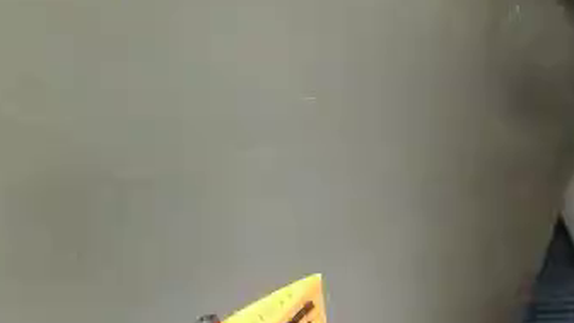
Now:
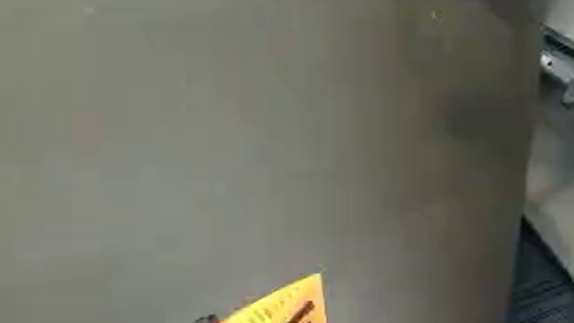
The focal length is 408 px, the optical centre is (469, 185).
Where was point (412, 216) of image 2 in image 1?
[465, 166]
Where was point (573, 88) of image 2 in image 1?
out of view
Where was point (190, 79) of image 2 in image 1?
[348, 8]
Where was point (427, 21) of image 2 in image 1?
[513, 10]
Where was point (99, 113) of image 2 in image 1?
[294, 15]
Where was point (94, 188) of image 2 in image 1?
[276, 62]
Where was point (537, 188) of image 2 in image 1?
out of view
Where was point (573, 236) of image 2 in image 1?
out of view
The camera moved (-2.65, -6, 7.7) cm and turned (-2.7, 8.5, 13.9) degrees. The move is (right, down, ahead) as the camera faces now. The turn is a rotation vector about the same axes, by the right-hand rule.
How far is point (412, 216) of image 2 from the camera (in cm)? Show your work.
Same point in image 1: (465, 166)
Lens distortion: small
Without the rotation = (465, 166) rotated by (2.7, -8.5, -13.9) degrees = (397, 155)
Parallax in y = 155 − 216 = -61 px
Pixels from centre = 155 − 185 = -30 px
Depth = (focal length × move down − pixels from centre × move ahead) ÷ parallax = (408 × (-6) − (-30) × 7.7) ÷ (-61) = (-2448 − (-231)) ÷ (-61) = -2217 ÷ (-61) = 36.3 cm
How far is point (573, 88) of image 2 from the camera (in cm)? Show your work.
Same point in image 1: out of view, so can't triangulate
Depth ≈ 82.3 cm
